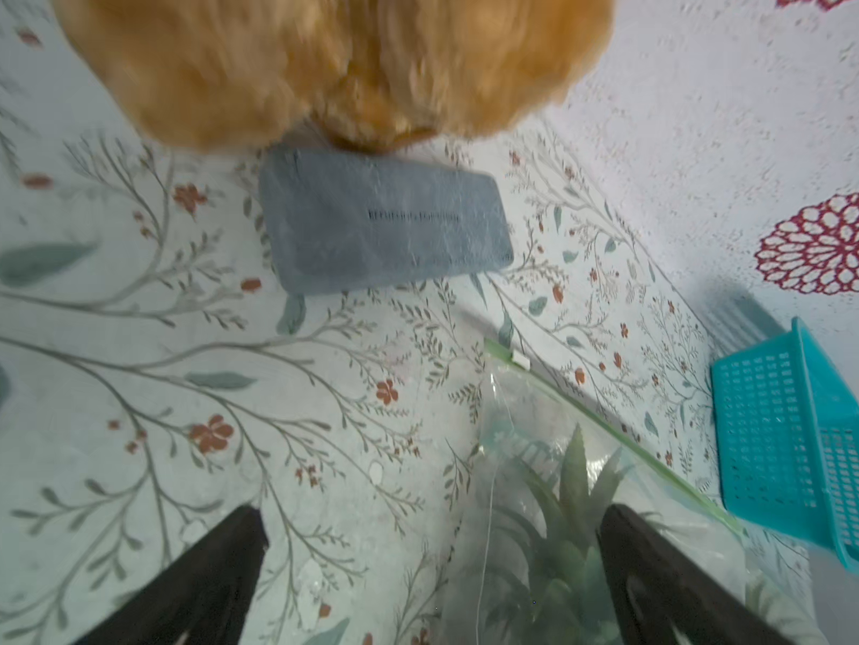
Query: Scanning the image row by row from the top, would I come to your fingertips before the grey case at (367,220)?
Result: No.
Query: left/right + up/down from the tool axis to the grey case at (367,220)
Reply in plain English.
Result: Needs 40mm to the left and 44mm up to point at the grey case at (367,220).
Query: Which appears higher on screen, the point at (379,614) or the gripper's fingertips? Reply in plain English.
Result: The gripper's fingertips are higher in the picture.
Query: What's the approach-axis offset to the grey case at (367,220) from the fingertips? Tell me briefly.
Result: 137mm in the pointing direction.
